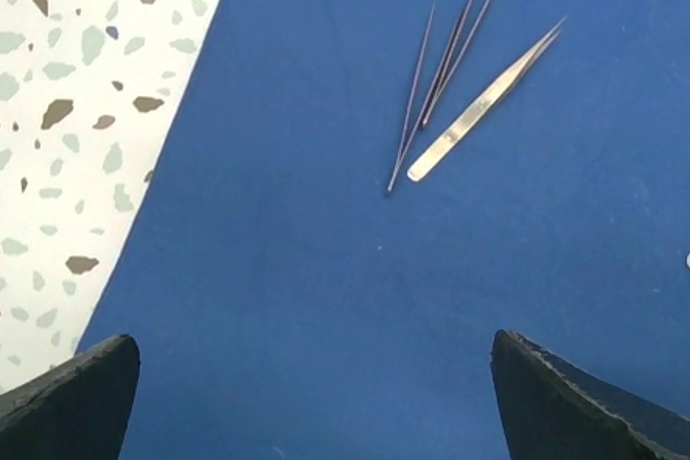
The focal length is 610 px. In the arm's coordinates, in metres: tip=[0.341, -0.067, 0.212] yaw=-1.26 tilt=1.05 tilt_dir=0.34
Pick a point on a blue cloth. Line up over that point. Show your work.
Blue cloth: at (316, 457)
Where the gripper would land: (349, 361)
Offset right in the image ≈ -0.017 m
Offset up in the image ≈ -0.051 m
Image right, in the arm's axes = (cos(yaw), sin(yaw)) = (cos(-1.26), sin(-1.26)) = (0.306, -0.952)
Image up, in the arm's axes = (-sin(yaw), cos(yaw)) = (0.952, 0.306)
Move = offset right × image right + offset up × image up = -0.017 × (0.306, -0.952) + (-0.051) × (0.952, 0.306) = (-0.054, 0.001) m
Target = tip + move = (0.341, -0.067) + (-0.054, 0.001) = (0.287, -0.066) m
Length of the move = √((-0.054)² + 0.001²) = 0.054 m
Lined up to begin with (within 0.02 m)? 0.054 ≥ 0.02, so no
